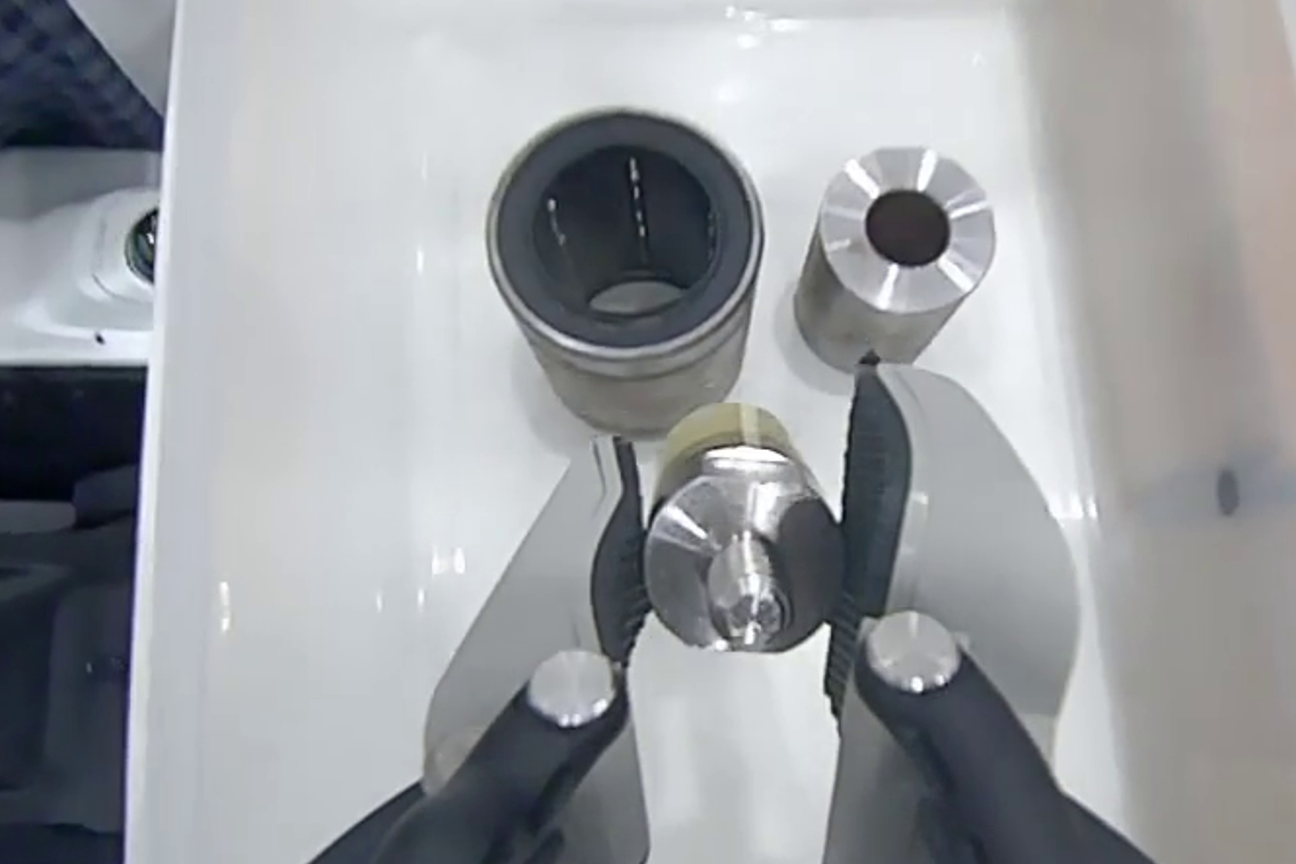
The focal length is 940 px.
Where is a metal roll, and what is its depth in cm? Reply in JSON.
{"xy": [621, 226], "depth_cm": 20.0}
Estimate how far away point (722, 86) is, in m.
0.256
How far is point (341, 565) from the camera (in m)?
0.222
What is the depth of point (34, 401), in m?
0.484
